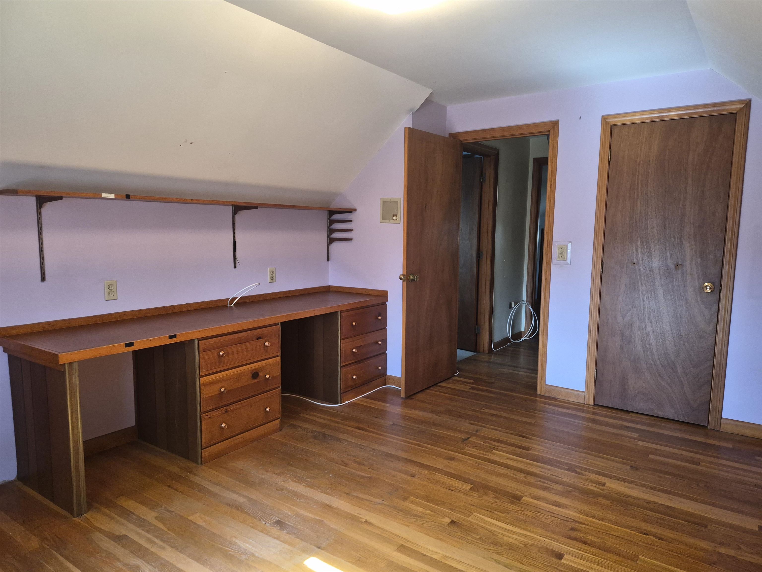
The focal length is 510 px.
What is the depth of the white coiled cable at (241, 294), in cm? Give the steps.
Endpoints: (227, 307), (258, 282)
Physical span ≈ 27.8 cm
Span in pixels = √((258 − 227)² + (307 − 282)²) = 40 px
Distance = focal length × physical span ÷ span in pixels = 510 × 27.8 ÷ 40 = 354.4 cm
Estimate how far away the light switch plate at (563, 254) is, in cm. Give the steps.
Endpoints: (561, 240), (561, 265)
Physical span ≈ 18.5 cm
Span in pixels = 265 − 240 = 25 px
Distance = focal length × physical span ÷ span in pixels = 510 × 18.5 ÷ 25 = 377.4 cm
